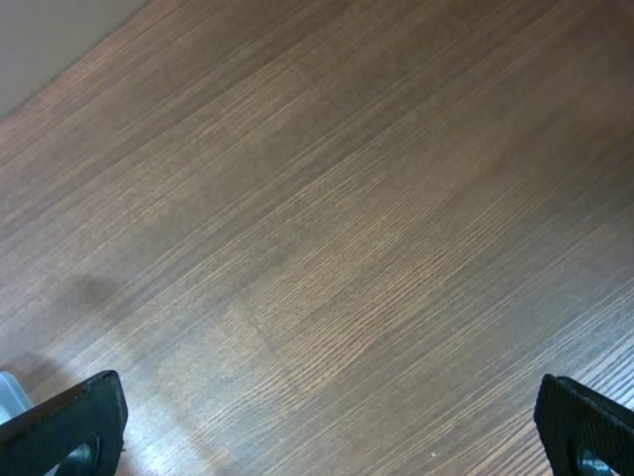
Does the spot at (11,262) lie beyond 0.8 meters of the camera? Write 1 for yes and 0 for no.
0
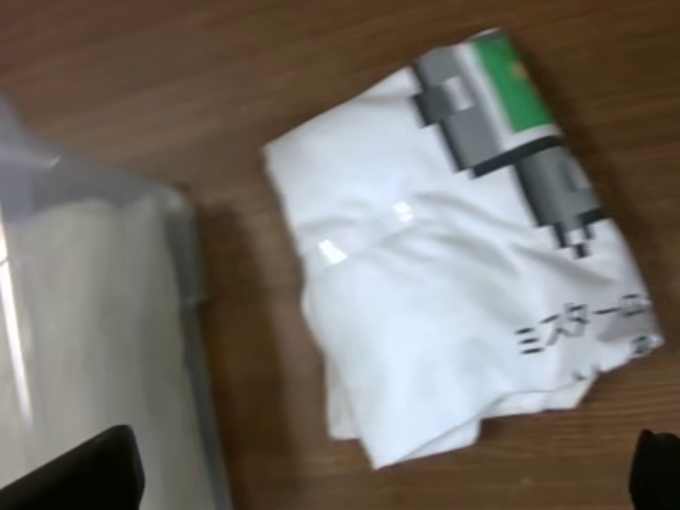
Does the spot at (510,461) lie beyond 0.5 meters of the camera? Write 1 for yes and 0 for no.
0
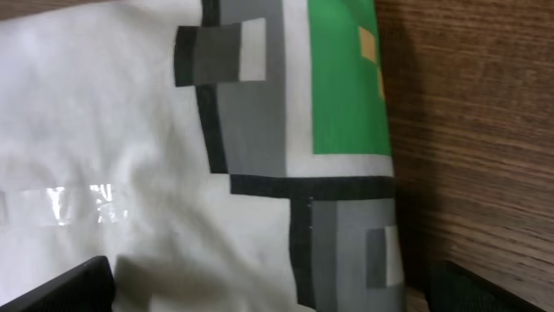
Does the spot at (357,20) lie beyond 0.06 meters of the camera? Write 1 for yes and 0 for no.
1
